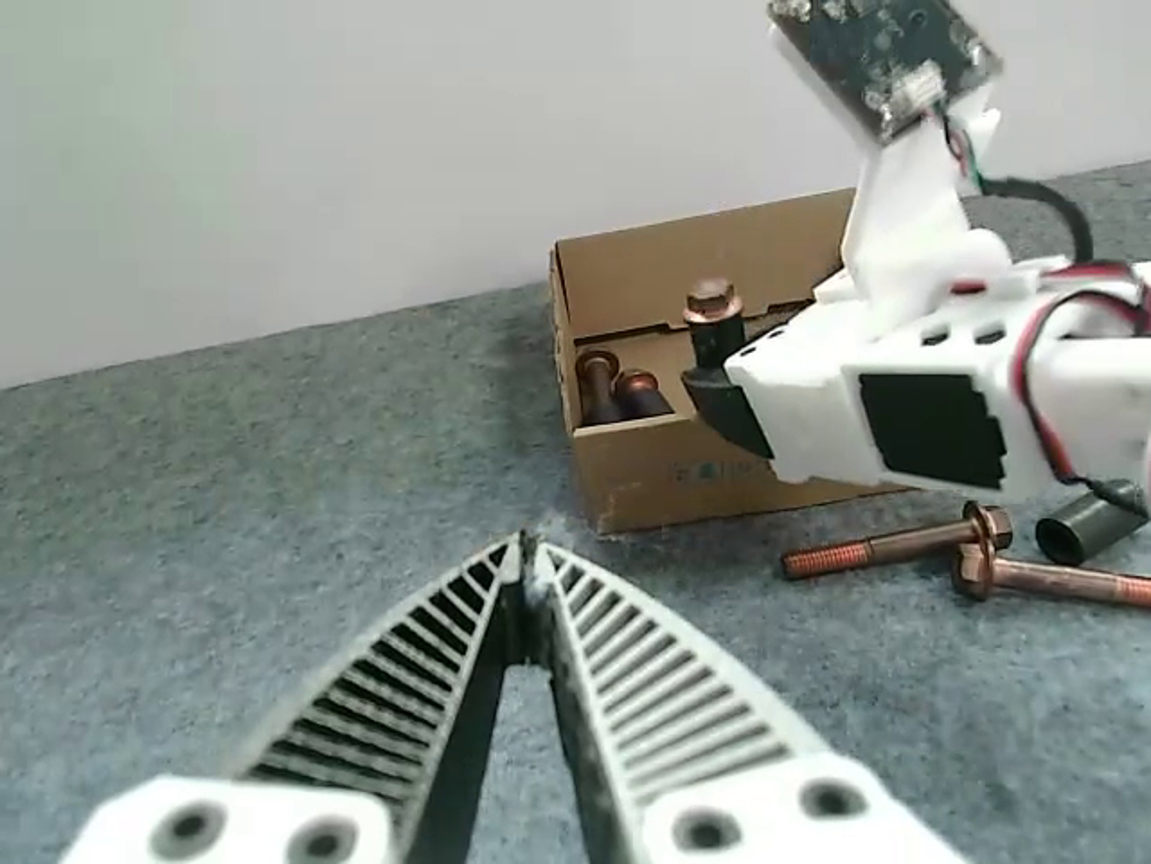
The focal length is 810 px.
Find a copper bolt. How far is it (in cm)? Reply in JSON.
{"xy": [984, 522], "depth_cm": 27.1}
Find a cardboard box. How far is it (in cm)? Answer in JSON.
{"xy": [653, 472], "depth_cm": 29.4}
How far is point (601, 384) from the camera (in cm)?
36.6
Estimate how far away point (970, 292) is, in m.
0.188
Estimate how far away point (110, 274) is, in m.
0.445
